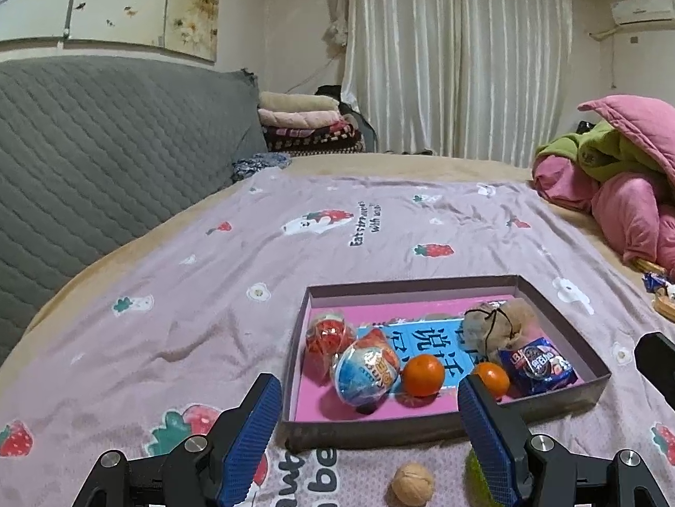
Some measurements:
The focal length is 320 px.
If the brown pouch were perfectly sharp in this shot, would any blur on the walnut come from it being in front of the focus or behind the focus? in front of the focus
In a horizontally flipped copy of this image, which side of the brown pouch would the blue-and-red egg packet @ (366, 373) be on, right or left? right
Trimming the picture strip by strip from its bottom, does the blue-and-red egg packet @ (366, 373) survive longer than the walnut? yes
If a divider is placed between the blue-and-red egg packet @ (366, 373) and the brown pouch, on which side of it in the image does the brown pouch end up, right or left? right
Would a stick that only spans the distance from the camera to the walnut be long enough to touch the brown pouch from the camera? no
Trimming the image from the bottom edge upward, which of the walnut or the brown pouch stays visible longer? the brown pouch
